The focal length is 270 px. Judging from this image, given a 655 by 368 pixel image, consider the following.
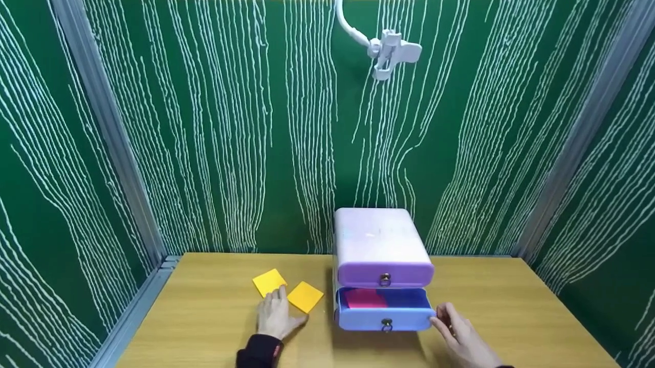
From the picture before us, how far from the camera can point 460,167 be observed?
2.462 ft

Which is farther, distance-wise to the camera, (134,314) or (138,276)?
(138,276)

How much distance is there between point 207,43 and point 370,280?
61.3 cm

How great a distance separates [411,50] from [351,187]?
1.311 feet

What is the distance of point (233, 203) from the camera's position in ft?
2.633

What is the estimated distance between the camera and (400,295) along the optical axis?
2.042 feet

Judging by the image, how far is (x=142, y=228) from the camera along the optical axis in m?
0.811

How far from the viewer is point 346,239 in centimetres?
60.5

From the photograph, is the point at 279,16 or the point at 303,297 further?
the point at 303,297

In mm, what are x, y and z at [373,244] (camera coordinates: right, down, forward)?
(128, 128, 589)

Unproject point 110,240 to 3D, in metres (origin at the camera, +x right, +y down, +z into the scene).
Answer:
(-0.529, 0.141, 0.697)

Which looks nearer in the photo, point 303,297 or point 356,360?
point 356,360

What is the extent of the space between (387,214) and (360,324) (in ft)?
0.856

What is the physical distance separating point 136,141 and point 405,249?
0.721 meters

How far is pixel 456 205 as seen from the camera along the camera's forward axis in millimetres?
821

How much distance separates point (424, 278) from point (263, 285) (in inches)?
17.08

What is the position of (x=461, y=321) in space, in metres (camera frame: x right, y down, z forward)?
(0.279, 0.257, 0.514)

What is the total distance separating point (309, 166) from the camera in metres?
0.735

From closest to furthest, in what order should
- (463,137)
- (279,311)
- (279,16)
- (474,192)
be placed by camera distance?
(279,16)
(279,311)
(463,137)
(474,192)

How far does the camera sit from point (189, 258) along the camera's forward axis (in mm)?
865

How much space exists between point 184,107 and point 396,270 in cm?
61.7

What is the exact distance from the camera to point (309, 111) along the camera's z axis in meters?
0.655

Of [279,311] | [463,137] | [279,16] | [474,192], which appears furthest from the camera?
[474,192]
